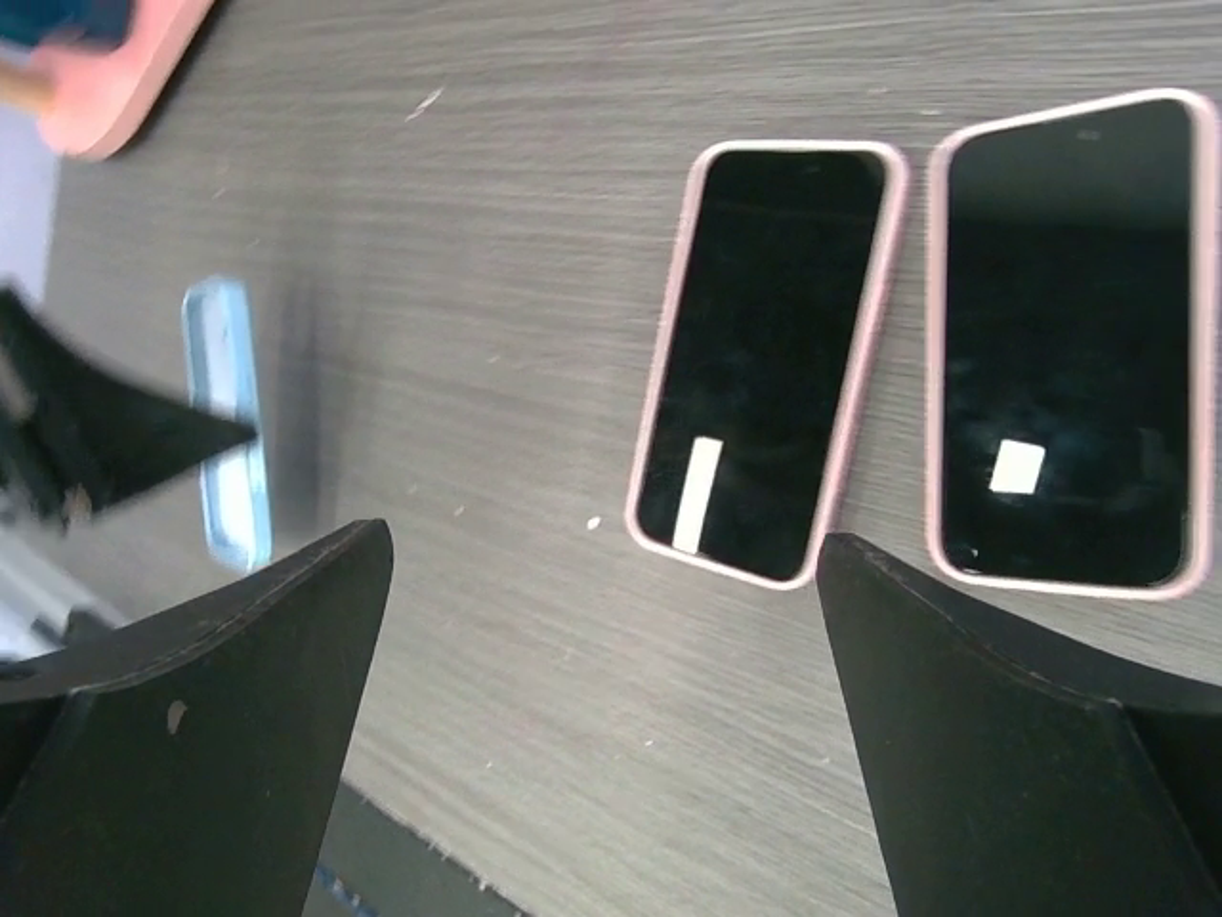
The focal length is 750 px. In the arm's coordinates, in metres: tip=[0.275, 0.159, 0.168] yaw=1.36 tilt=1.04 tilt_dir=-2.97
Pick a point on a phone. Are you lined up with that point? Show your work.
Phone: pixel (1072, 297)
Spot straight below the gripper: (814, 527)
Offset right in the picture ≈ 0.082 m
Offset up in the picture ≈ 0.074 m
Picture right, in the arm's axes = (cos(yaw), sin(yaw)) = (cos(1.36), sin(1.36)) = (0.209, 0.978)
Picture up, in the arm's axes = (-sin(yaw), cos(yaw)) = (-0.978, 0.209)
Move = offset right × picture right + offset up × picture up = 0.082 × (0.209, 0.978) + 0.074 × (-0.978, 0.209) = (-0.055, 0.096) m
Target = tip + move = (0.275, 0.159) + (-0.055, 0.096) = (0.220, 0.255) m
Length of the move = √((-0.055)² + 0.096²) = 0.111 m
Lined up (within 0.02 m)? 0.111 ≥ 0.02, so no
